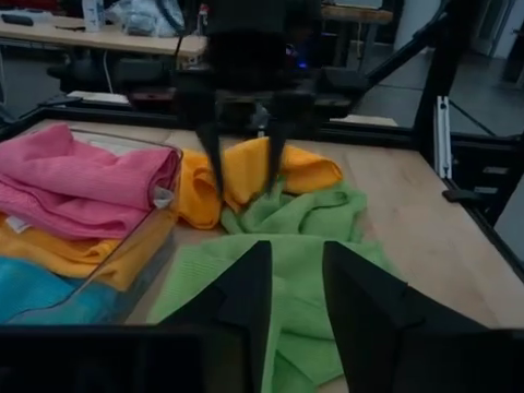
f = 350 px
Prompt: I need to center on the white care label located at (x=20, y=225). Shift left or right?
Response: left

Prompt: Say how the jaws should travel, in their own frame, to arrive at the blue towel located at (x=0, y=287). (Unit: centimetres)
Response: left 21.1, down 9.4, forward 12.3

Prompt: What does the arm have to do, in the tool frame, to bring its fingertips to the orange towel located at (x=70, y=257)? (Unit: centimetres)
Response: left 17.7, down 8.8, forward 16.0

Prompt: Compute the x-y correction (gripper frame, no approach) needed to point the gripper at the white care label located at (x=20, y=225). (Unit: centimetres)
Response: left 22.4, down 6.7

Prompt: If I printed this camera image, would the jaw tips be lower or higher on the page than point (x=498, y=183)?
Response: lower

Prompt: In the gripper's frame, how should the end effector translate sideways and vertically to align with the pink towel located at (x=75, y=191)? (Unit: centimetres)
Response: left 17.4, down 3.9

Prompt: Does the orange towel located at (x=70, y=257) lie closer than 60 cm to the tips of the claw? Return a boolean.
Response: true

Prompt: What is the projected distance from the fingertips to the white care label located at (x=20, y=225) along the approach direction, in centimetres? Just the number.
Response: 17.5

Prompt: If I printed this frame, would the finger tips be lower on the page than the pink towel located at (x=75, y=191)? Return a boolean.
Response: true

